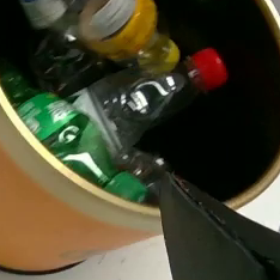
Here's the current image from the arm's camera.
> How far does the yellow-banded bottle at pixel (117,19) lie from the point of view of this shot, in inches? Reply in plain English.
The z-distance from the camera to the yellow-banded bottle at pixel (117,19) is 13.3 in.
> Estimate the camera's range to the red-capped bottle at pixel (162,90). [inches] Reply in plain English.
The distance between the lens and the red-capped bottle at pixel (162,90) is 14.5 in.
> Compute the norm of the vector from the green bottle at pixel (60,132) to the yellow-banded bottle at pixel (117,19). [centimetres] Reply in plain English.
The distance from the green bottle at pixel (60,132) to the yellow-banded bottle at pixel (117,19) is 9.7 cm.
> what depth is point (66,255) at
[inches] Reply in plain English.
In this image, the depth of point (66,255) is roughly 14.1 in.
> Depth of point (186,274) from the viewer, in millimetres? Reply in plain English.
Seen from the camera, point (186,274) lies at a depth of 130 mm.
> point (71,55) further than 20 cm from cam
yep
